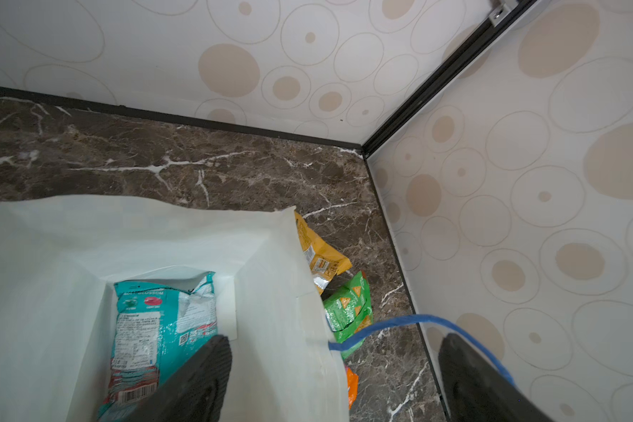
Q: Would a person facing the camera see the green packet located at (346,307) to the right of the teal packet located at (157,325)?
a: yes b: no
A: b
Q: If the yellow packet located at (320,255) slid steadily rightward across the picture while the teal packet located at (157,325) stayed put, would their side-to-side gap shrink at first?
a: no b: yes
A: a
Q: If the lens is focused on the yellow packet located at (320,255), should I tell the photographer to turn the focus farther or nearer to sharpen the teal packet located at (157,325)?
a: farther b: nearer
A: b
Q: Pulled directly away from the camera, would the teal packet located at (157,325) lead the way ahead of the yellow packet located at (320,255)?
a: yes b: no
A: b
